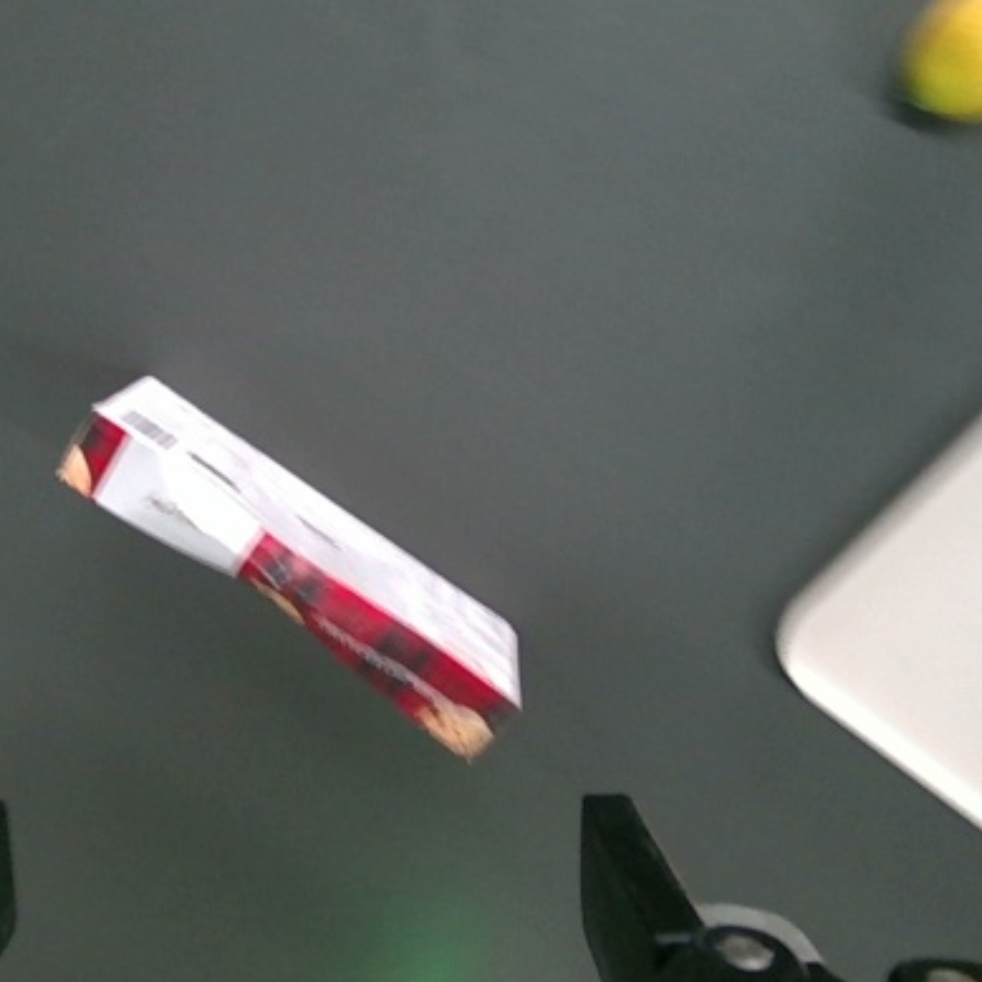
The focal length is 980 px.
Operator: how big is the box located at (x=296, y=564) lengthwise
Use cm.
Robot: 24.2 centimetres
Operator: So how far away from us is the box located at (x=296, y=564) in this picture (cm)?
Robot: 44.9 centimetres
